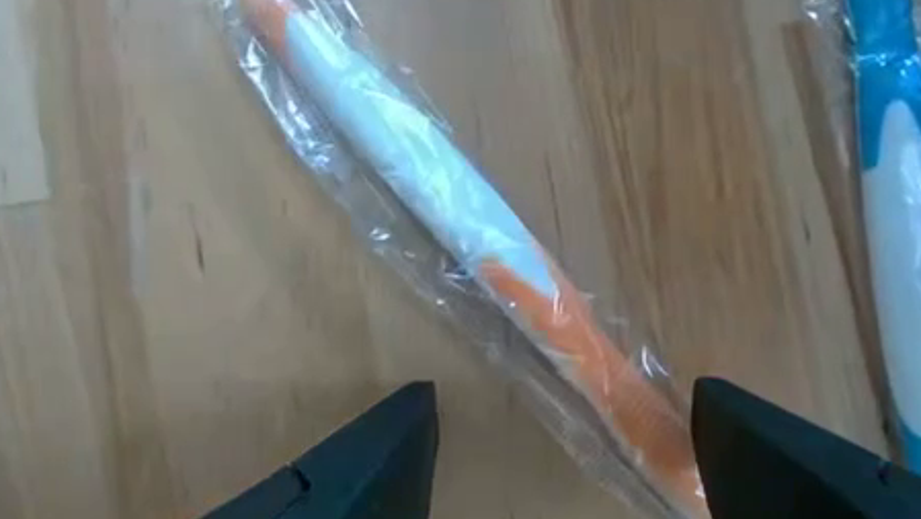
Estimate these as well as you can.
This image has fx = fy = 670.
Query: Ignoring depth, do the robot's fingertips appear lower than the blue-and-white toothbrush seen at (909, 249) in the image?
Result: Yes.
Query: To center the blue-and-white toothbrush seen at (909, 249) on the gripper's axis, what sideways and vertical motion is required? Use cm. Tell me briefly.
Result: Go 5.7 centimetres to the right and 2.3 centimetres up.
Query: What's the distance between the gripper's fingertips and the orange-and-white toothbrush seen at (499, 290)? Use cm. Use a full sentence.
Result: From the end effector fingertips to the orange-and-white toothbrush seen at (499, 290) it is 2.3 centimetres.
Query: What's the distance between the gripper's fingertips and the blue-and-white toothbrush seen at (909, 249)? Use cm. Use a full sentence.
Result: From the end effector fingertips to the blue-and-white toothbrush seen at (909, 249) it is 6.3 centimetres.
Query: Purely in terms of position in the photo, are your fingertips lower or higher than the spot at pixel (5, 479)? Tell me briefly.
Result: The fingertips are higher in the photo.
